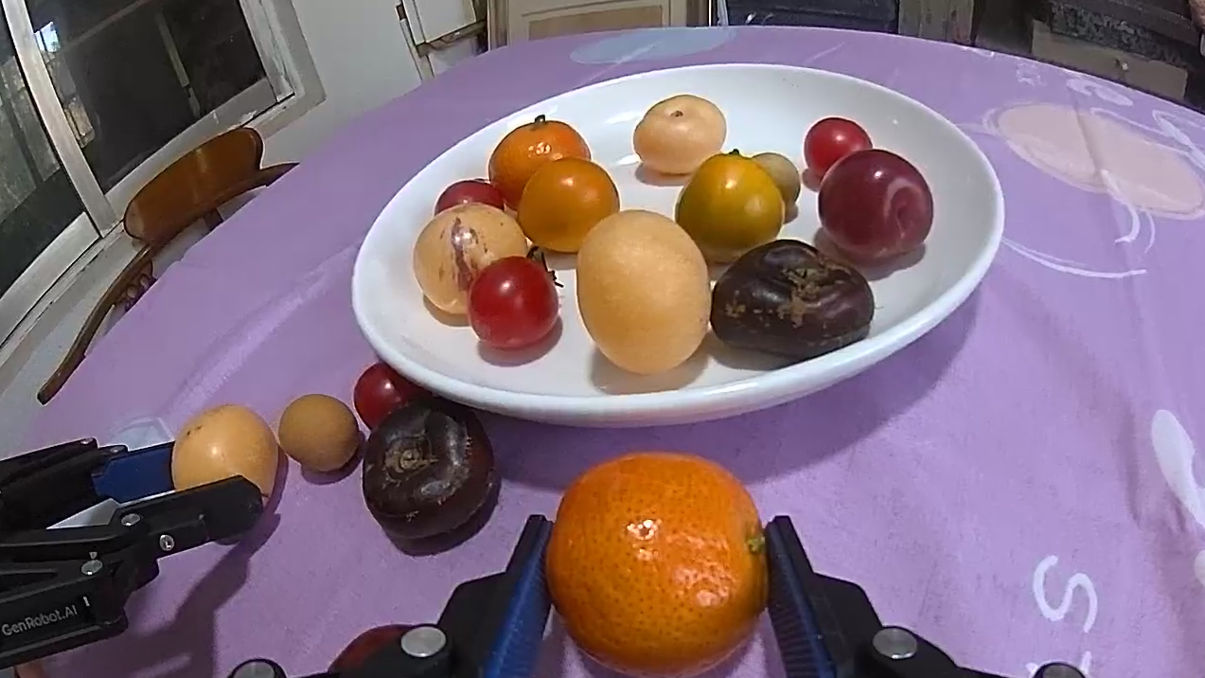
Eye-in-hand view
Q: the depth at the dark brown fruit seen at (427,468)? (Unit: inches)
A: 5.9 inches.
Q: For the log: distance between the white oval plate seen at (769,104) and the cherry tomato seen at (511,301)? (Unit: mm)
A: 194 millimetres.
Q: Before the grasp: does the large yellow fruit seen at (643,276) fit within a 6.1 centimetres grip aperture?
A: Yes.
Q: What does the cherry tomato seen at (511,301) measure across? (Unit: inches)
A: 1.1 inches.
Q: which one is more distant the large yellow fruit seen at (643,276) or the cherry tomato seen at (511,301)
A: The cherry tomato.
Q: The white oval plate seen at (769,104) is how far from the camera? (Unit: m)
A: 0.282 metres.
